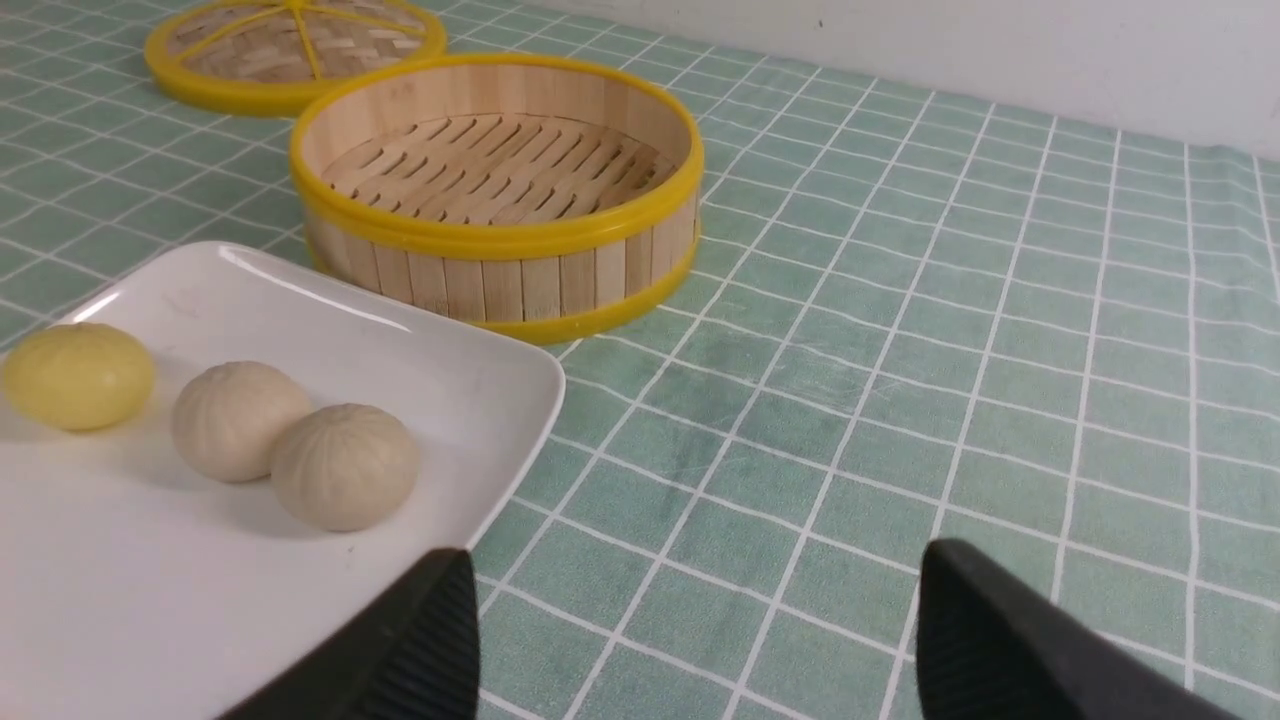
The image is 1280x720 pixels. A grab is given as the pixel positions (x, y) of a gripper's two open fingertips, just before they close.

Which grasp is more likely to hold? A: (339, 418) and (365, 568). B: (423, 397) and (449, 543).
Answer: A

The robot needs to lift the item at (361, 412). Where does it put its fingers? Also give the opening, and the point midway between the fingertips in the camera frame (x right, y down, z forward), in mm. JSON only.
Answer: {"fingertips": [[248, 516], [449, 456]], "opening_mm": 78, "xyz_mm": [-122, 43, 360]}

